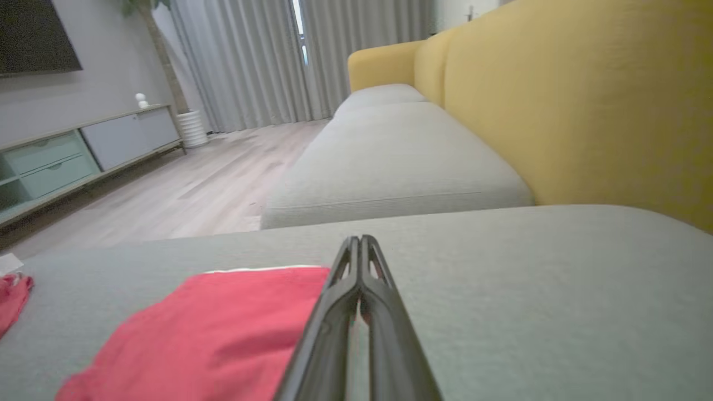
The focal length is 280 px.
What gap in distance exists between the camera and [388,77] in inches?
96.22

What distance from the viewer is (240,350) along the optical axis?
170 millimetres

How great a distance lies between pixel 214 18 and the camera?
10.005 ft

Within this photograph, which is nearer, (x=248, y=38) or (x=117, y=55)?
(x=117, y=55)

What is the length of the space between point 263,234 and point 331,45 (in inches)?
134.87

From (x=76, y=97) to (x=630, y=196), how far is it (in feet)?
10.658

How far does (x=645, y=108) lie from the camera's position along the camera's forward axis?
0.373 meters

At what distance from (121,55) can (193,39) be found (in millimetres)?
983

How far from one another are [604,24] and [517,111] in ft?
0.781

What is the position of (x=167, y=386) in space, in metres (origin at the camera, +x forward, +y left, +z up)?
(0.154, 0.109, -0.094)

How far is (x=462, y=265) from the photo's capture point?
0.881ft

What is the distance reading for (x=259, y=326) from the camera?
181 mm

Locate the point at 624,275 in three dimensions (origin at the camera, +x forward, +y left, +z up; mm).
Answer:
(237, -239, -47)

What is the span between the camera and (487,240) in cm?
29.9

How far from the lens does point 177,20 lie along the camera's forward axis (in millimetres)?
3068

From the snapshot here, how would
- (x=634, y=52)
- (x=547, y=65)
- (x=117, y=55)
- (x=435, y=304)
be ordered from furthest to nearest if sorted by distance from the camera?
1. (x=117, y=55)
2. (x=547, y=65)
3. (x=634, y=52)
4. (x=435, y=304)

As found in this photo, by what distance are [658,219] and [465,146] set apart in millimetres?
415

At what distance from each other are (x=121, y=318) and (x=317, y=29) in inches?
141.44

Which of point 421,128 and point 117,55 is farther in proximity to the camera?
point 117,55

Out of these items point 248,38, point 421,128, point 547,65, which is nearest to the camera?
point 547,65

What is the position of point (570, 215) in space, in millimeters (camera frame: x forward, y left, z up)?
(333, -262, 9)

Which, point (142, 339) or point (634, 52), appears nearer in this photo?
point (142, 339)

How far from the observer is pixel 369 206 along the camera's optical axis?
20.97 inches
